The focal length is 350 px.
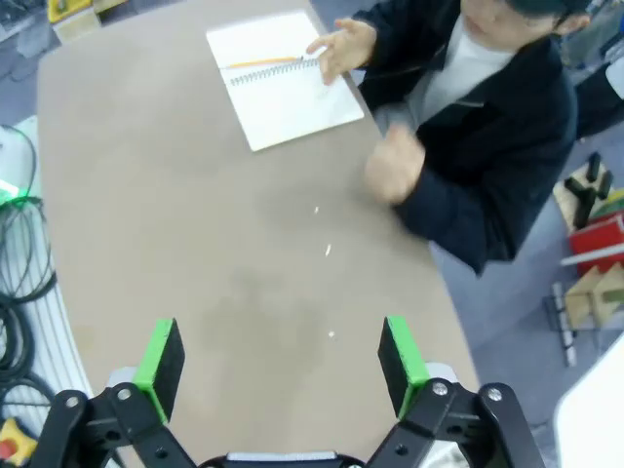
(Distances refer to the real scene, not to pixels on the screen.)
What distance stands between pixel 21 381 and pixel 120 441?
731mm

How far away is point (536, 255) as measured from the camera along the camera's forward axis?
168.8 cm

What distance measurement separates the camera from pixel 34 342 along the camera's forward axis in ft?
1.80

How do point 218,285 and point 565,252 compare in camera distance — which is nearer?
point 218,285

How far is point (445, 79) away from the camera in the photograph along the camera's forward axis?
59.2 centimetres

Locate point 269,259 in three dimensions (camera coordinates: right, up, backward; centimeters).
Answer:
(-6.3, -2.6, -52.9)

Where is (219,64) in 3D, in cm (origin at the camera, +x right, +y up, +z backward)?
(-16.7, 32.2, -57.7)

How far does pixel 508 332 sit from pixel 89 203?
5.884ft

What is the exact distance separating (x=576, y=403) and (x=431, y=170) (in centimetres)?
64.0

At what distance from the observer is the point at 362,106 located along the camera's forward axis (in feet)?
2.00

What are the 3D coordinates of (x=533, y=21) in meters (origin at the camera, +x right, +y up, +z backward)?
(0.260, 0.259, -0.300)

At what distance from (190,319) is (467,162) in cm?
53.5

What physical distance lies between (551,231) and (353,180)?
1764mm

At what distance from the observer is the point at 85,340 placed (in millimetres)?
455

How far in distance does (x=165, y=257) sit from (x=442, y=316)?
1.485ft

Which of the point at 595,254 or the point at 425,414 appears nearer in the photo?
the point at 425,414

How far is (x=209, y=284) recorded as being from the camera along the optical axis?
0.51m

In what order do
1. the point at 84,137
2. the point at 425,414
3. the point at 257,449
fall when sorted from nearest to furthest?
the point at 425,414
the point at 257,449
the point at 84,137

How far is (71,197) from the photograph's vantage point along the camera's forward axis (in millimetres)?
491

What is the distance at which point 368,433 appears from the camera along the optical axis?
0.50m

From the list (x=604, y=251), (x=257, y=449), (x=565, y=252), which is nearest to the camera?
(x=257, y=449)

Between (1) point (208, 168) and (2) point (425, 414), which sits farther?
(1) point (208, 168)

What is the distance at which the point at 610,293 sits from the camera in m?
1.28
